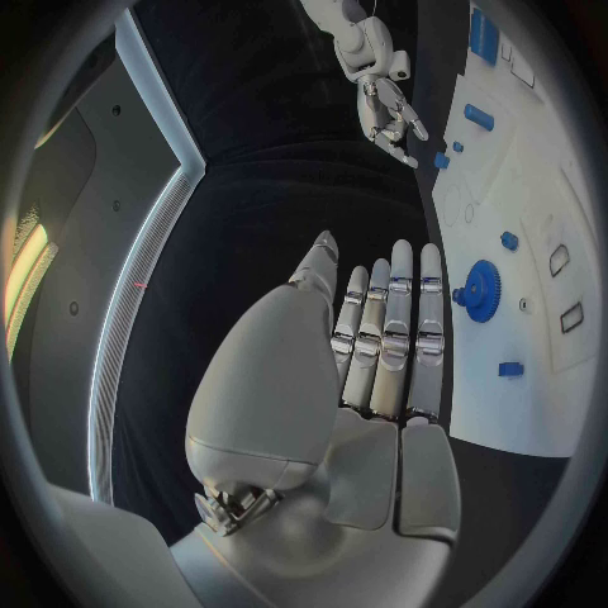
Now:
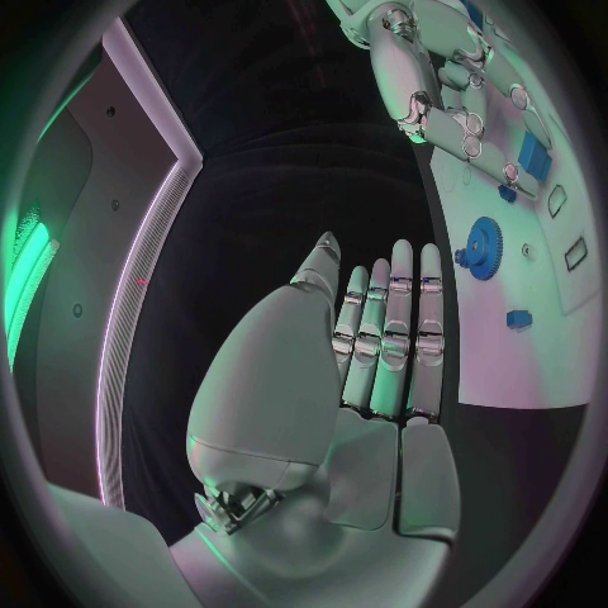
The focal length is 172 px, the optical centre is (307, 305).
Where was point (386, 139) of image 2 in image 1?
[389, 160]
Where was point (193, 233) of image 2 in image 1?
[192, 241]
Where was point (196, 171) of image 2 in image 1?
[199, 178]
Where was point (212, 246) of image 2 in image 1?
[210, 256]
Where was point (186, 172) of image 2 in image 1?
[189, 178]
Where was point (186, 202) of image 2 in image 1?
[187, 208]
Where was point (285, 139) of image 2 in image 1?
[288, 154]
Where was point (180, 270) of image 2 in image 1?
[178, 277]
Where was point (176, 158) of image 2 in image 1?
[179, 163]
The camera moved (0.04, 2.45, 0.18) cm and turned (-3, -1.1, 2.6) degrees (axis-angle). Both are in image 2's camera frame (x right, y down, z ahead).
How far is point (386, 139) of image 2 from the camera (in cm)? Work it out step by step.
Match in image 1: (389, 160)
Lens distortion: too large to triangulate
Depth by eye ≈ 65.0 cm
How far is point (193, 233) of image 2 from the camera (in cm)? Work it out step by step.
Match in image 1: (192, 241)
Lens distortion: too large to triangulate
Depth by eye ≈ 90.1 cm
